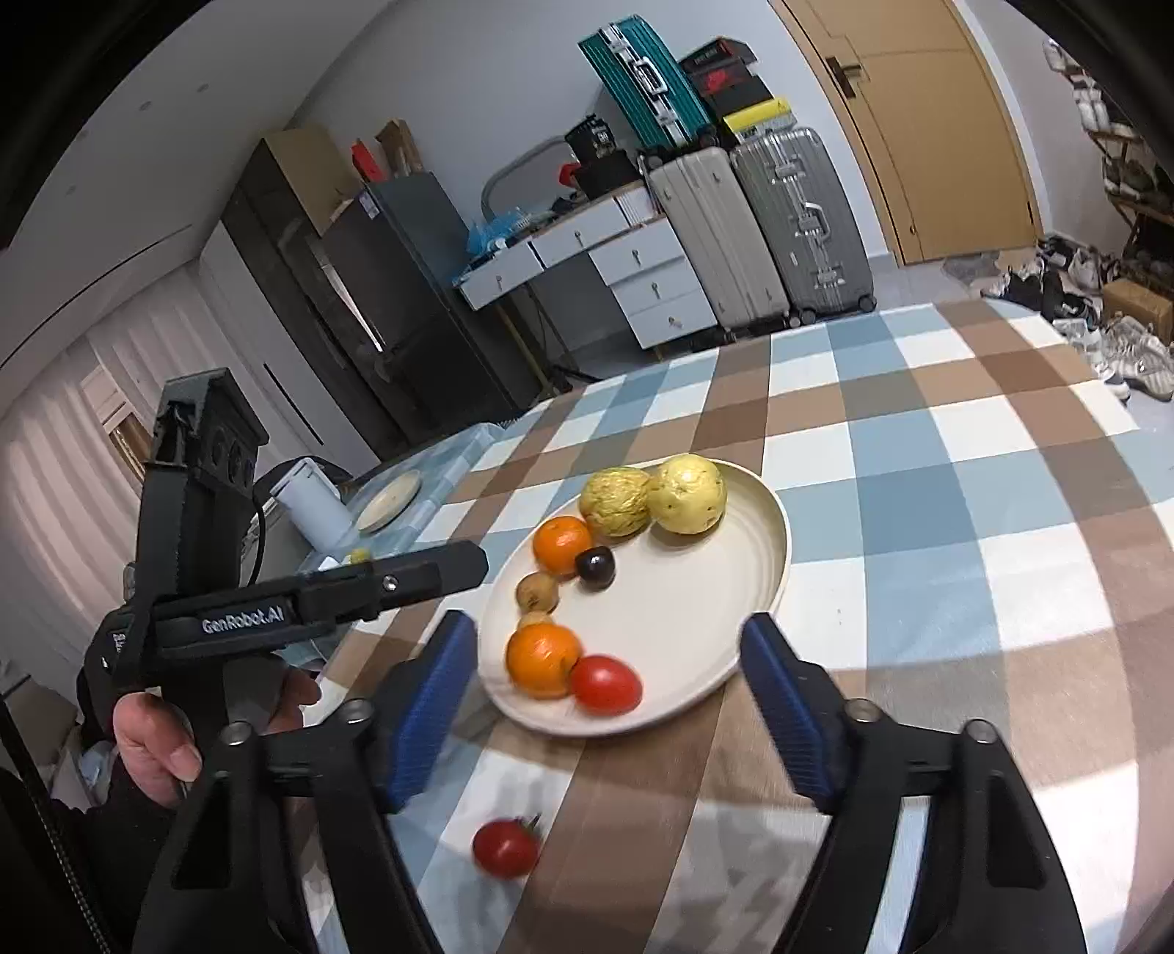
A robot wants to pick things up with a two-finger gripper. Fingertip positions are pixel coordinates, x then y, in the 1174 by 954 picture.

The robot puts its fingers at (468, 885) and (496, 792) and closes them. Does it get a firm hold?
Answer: No

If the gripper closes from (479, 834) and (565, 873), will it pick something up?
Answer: Yes

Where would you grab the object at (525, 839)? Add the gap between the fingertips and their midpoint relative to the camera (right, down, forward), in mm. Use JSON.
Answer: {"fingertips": [[503, 900], [535, 801]], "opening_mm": 57, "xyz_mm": [-42, 161, 164]}

